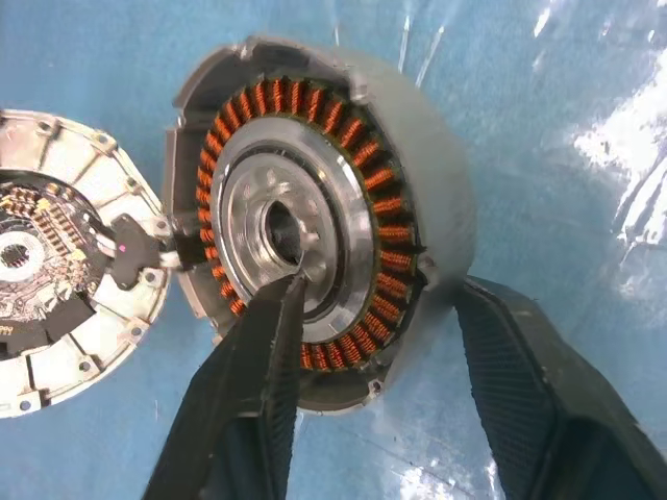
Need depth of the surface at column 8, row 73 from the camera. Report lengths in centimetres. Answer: 21.2cm.
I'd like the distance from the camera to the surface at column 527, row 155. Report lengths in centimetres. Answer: 10.5cm.
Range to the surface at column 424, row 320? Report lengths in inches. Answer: 3.8in.
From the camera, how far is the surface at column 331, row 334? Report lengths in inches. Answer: 4.4in.
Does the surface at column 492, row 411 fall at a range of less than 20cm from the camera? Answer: Yes.
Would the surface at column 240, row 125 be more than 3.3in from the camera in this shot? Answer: Yes.
